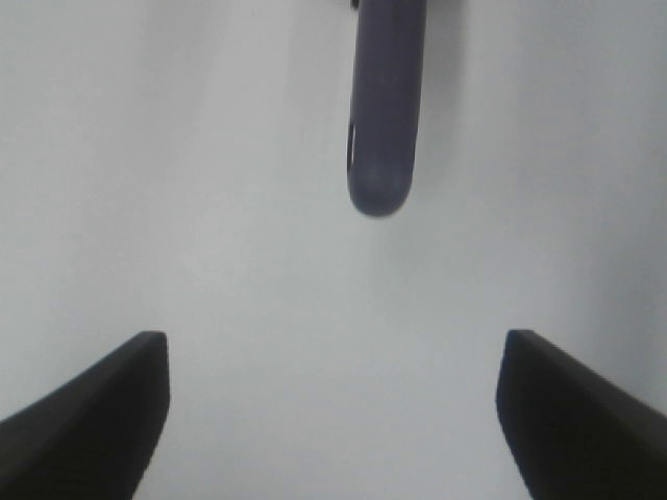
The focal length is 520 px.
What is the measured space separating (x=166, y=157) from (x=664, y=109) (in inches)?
12.67

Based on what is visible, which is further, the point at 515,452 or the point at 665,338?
the point at 665,338

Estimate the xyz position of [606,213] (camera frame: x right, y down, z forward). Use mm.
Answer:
(175, -12, 338)

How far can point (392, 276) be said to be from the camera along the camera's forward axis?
344 millimetres

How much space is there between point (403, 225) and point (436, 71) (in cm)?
10.2

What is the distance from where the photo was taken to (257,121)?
13.48 inches

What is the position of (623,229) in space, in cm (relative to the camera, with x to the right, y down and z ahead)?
(18.6, -0.2, 33.8)

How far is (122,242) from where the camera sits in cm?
34.7

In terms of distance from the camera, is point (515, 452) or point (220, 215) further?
point (220, 215)

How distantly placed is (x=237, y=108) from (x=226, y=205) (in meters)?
0.064

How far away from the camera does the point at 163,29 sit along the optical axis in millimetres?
342

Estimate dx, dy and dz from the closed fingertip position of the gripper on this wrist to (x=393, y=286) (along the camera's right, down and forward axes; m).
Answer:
(0.039, 0.005, 0.224)

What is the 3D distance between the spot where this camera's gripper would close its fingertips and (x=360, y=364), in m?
0.234

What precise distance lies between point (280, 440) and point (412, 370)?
9.9 cm

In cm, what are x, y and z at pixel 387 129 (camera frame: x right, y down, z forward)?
(2.2, -4.2, 21.4)

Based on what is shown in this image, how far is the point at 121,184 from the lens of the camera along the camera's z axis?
34.6 cm

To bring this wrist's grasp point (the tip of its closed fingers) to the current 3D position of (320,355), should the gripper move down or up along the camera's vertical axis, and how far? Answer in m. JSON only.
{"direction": "down", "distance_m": 0.051}

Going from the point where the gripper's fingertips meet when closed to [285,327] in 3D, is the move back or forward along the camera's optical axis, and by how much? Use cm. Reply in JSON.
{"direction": "forward", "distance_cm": 22.7}

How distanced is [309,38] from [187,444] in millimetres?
281

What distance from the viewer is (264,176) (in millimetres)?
344

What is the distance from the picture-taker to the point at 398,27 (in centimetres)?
22.2

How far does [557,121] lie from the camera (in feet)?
1.106

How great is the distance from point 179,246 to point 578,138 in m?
0.269

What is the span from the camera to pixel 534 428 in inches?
4.10
